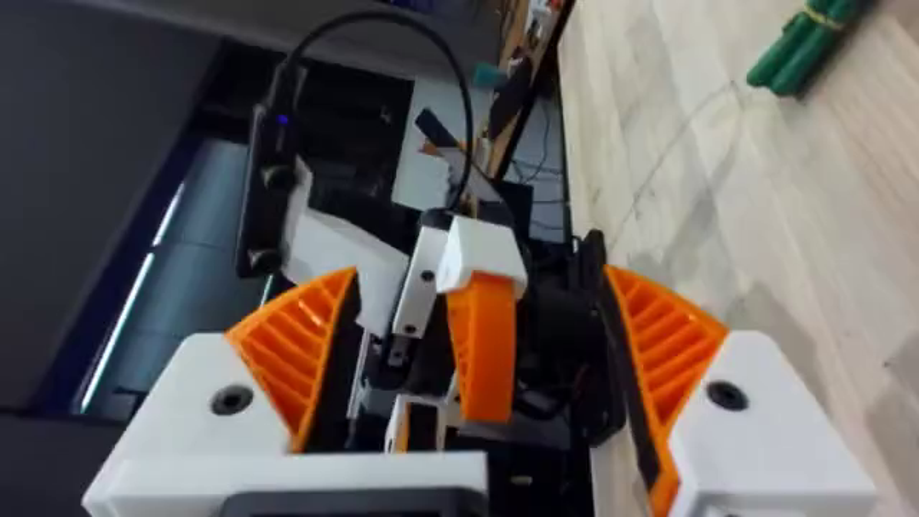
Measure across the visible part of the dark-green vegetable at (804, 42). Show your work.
True span: about 2.8 cm
Edges: (784, 26), (826, 60)
Span in pixels = sqrt((826 - 784)^2 + (60 - 26)^2) = 54 px
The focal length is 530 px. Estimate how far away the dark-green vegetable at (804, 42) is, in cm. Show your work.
Distance from the camera = focal length * true span / span in pixels = 530 * 2.8 / 54 = 27.5 cm
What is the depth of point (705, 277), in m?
0.34
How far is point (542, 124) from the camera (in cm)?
240.0
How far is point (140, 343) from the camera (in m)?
2.64
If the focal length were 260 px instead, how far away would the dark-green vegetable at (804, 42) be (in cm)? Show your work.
Distance from the camera = focal length * true span / span in pixels = 260 * 2.8 / 54 = 13.5 cm
